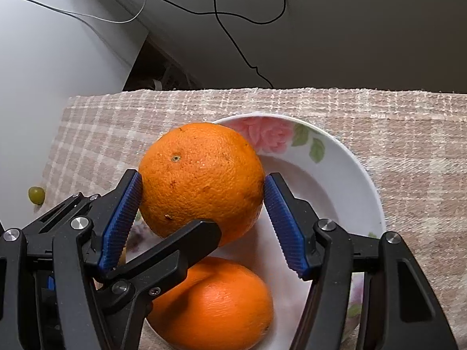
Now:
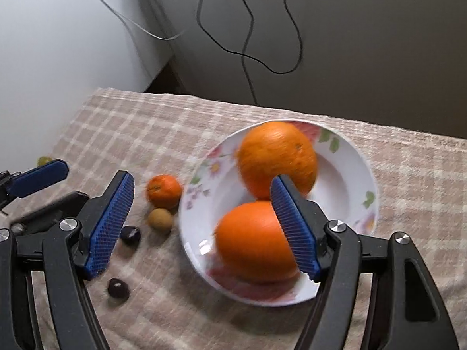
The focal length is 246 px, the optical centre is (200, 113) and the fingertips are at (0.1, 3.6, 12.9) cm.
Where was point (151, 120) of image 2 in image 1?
[110, 129]
